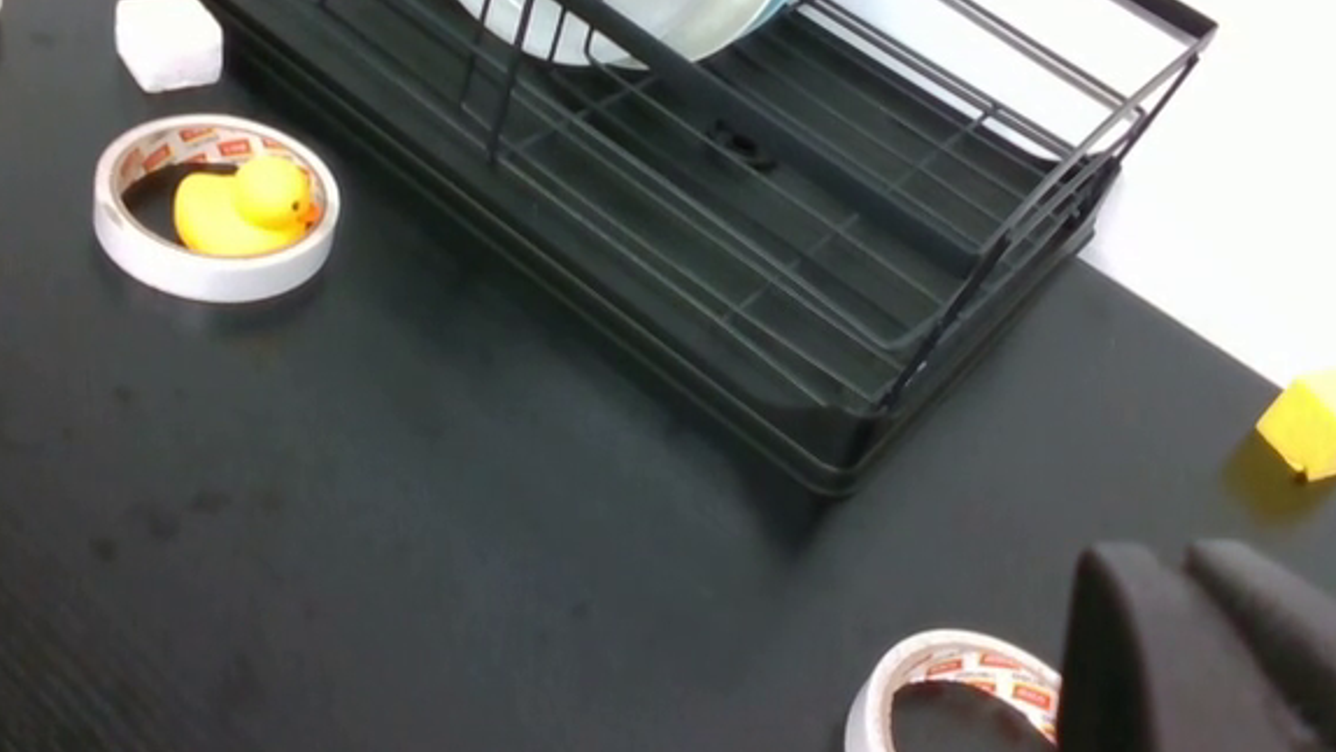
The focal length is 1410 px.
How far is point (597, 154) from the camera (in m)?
0.66
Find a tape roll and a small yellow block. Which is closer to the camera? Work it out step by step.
Tape roll: pixel (180, 140), depth: about 57.7 cm
Small yellow block: pixel (1311, 424), depth: about 65.3 cm
Depths: 57.7 < 65.3
Closer to the camera: tape roll
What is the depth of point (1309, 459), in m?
0.66
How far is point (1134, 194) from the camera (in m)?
0.74
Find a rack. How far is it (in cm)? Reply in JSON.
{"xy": [806, 217], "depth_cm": 67.7}
